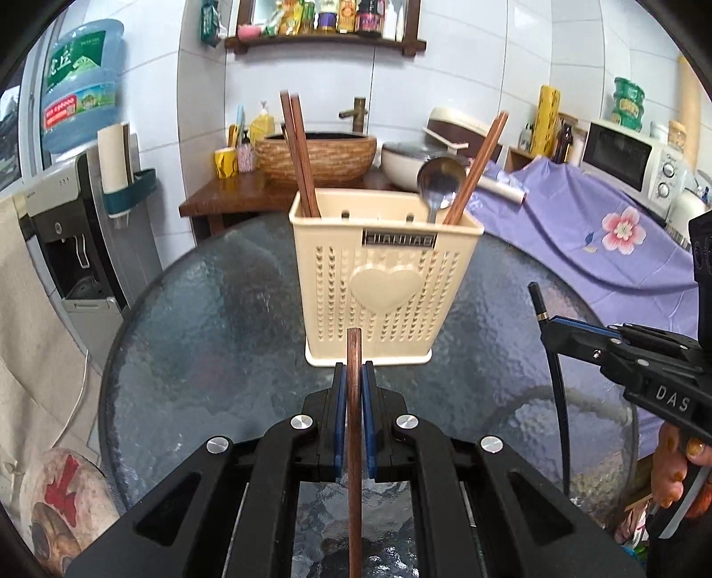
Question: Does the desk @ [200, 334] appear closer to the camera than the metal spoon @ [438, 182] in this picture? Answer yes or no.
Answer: no

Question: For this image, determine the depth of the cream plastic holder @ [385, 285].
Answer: 20.8 cm

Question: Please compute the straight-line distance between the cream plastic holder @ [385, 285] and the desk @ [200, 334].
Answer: 22.8 cm

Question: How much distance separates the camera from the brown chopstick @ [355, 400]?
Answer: 11.8 cm

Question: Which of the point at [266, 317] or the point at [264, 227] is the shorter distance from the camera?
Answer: the point at [266, 317]

